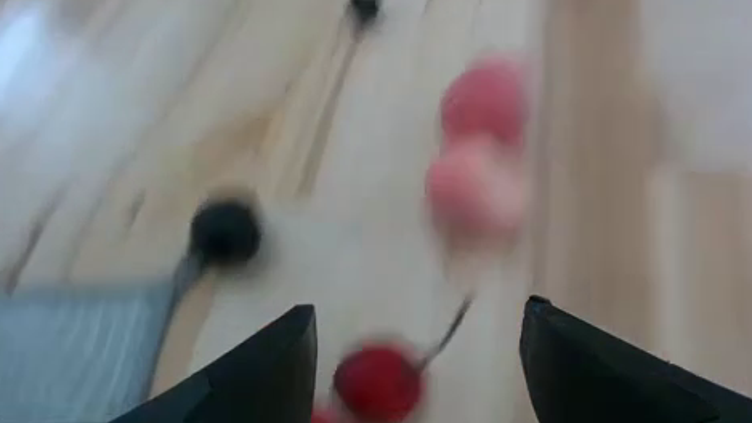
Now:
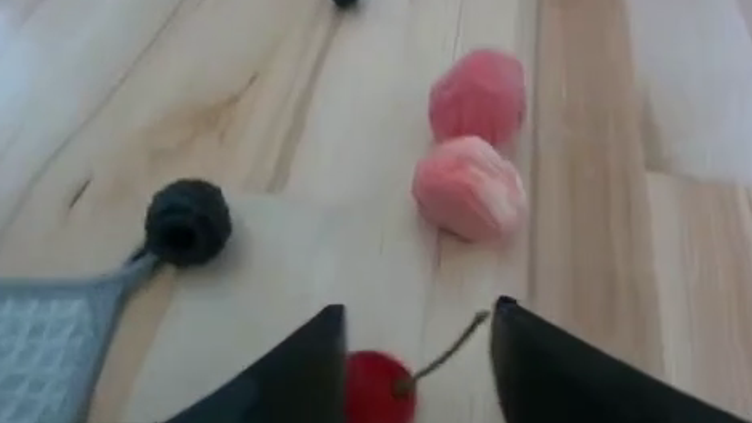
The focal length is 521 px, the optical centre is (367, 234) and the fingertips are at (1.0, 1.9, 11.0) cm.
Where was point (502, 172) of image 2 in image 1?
[508, 174]
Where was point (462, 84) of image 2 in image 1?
[470, 92]
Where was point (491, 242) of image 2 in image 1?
[497, 239]
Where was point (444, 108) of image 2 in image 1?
[454, 115]
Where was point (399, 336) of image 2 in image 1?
[412, 329]
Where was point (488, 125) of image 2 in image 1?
[495, 130]
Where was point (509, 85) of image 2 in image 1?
[515, 91]
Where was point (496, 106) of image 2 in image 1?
[502, 112]
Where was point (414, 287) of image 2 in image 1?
[426, 284]
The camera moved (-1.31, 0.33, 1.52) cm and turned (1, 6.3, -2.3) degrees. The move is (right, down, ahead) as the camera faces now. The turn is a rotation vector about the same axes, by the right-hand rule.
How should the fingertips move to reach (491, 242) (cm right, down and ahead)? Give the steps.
Match in image 1: (497, 239)
Lens distortion: small
Without the rotation = (497, 239) rotated by (-1, -6.3, 2.3) degrees = (437, 252)
Parallax in x = 437 − 491 = -54 px
Pixels from centre = 437 − 367 = 70 px
Depth = (focal length × move right − pixels from centre × move ahead) ÷ parallax = (521 × (-1.31) − 70 × 1.52) ÷ (-54) = (-682.51 − 106.4) ÷ (-54) = -788.91 ÷ (-54) = 14.6 cm
Right of the camera = (x − centre x) × depth ÷ focal length = (491 − 367) × 14.6 ÷ 521 = 3.5 cm
Down from the camera = (y − centre y) × depth ÷ focal length = (242 − 234) × 14.6 ÷ 521 = 0.2 cm
Offset = (right, down, depth) − fingertips = (3.5, 0.2, 14.6) − (1.0, 1.9, 11.0) = (2.5, -1.7, 3.6) cm
Between the fingers? no
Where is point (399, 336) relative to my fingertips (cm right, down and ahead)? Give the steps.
Match in image 1: (412, 329)
Lens distortion: small
Without the rotation = (412, 329) rotated by (-1, -6.3, 2.3) degrees = (351, 339)
Parallax in x = 351 − 399 = -48 px
Pixels from centre = 351 − 367 = -16 px
Depth = (focal length × move right − pixels from centre × move ahead) ÷ parallax = (521 × (-1.31) − (-16) × 1.52) ÷ (-48) = (-682.51 − (-24.32)) ÷ (-48) = -658.19 ÷ (-48) = 13.7 cm
Right of the camera = (x − centre x) × depth ÷ focal length = (399 − 367) × 13.7 ÷ 521 = 0.8 cm
Down from the camera = (y − centre y) × depth ÷ focal length = (336 − 234) × 13.7 ÷ 521 = 2.7 cm
Offset = (right, down, depth) − fingertips = (0.8, 2.7, 13.7) − (1.0, 1.9, 11.0) = (-0.2, 0.8, 2.7) cm
Between the fingers? no
